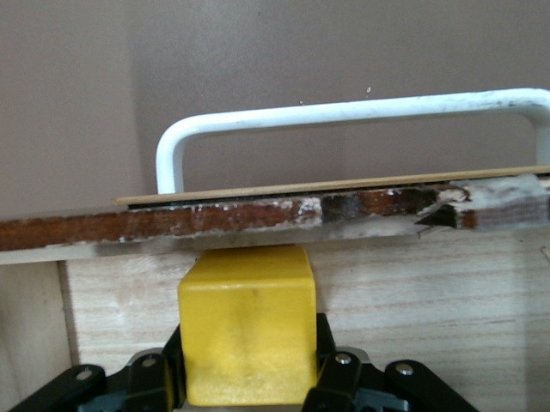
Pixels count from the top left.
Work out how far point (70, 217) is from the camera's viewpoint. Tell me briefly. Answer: Estimated at 3.9 in.
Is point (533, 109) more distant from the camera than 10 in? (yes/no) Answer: No.
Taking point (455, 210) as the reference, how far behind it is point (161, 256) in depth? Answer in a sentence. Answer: Depth difference is 2.8 in.
